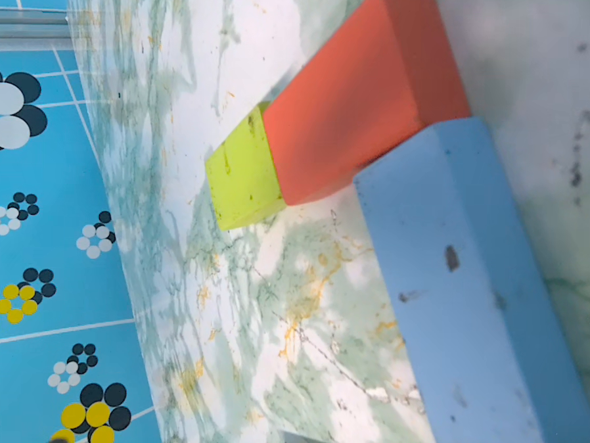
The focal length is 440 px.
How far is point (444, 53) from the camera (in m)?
0.092
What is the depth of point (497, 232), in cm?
8.3
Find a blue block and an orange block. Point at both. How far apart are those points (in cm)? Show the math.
Blue block: at (487, 348), depth ≈ 8.2 cm
Orange block: at (378, 85), depth ≈ 9.4 cm
Gap across the image ≈ 5.2 cm
Depth gap = 9.4 − 8.2 = 1.2 cm
Total distance = √(gap across the image² + depth gap²) = √(5.2² + 1.2²) = 5.3 cm
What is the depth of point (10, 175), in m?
0.615
